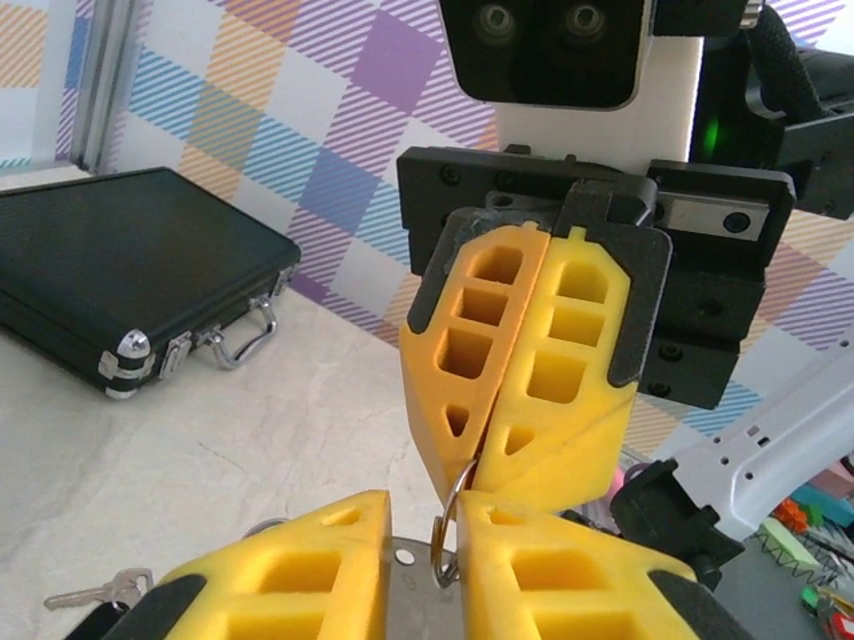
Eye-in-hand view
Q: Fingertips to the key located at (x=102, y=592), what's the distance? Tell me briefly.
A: approx 29.8 cm
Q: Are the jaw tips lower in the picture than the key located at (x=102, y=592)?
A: No.
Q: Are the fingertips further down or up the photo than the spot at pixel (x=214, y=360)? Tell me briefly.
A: The fingertips are further down in the photo.
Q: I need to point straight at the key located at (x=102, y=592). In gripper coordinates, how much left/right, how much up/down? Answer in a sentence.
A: Shift 18.2 cm to the left and 19.7 cm down.
